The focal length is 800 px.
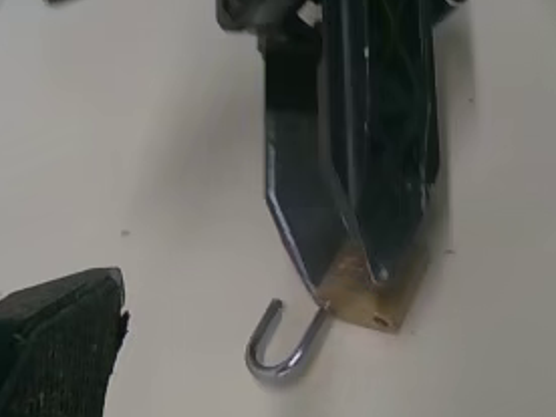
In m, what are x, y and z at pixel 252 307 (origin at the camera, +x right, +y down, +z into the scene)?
(-0.007, 0.027, 0.214)

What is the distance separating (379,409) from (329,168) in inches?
2.23

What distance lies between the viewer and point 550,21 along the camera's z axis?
9.04 inches

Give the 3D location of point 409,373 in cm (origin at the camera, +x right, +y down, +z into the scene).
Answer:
(3.1, 3.9, 18.3)

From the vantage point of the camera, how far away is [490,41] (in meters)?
0.235

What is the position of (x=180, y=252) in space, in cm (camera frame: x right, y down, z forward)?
(-2.9, 1.3, 23.7)

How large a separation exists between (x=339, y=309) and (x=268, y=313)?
0.069 feet

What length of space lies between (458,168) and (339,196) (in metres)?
0.049

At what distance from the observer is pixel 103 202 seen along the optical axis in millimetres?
268

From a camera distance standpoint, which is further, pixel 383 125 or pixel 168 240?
pixel 168 240

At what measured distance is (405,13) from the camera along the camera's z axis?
7.29 inches

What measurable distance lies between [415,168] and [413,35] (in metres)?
0.032

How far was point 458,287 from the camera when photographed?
0.190m

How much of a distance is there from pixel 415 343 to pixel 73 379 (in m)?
0.115

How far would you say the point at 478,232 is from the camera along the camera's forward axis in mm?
197

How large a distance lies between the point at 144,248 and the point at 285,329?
6.1 cm

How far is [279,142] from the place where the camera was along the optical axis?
210 mm

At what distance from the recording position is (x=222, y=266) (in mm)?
227

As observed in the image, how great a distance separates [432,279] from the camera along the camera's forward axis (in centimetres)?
19.5
